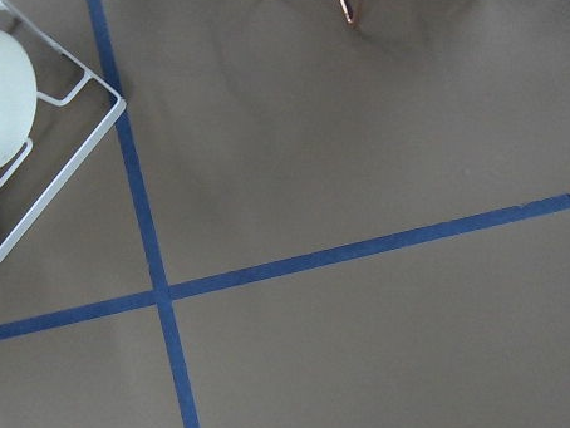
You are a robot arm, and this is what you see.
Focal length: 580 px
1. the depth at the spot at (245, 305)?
Approximately 0.37 m.
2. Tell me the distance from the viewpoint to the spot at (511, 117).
Maybe 0.38 m.
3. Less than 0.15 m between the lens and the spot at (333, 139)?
no
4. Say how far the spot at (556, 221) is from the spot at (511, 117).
It's about 0.07 m.
